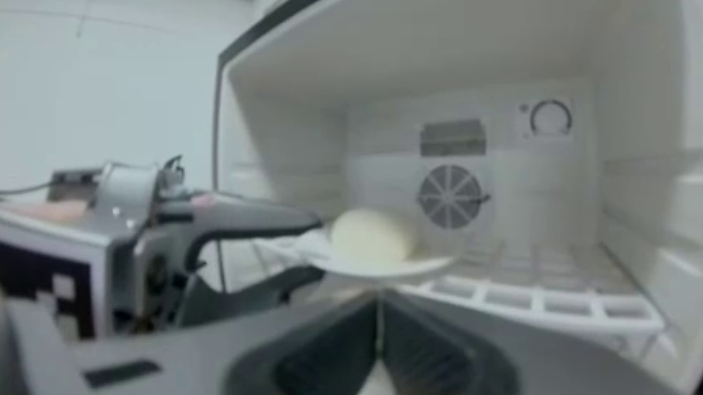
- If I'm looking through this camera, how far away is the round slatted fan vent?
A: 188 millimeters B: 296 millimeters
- B
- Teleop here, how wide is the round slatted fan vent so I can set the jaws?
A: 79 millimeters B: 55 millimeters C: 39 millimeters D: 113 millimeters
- A
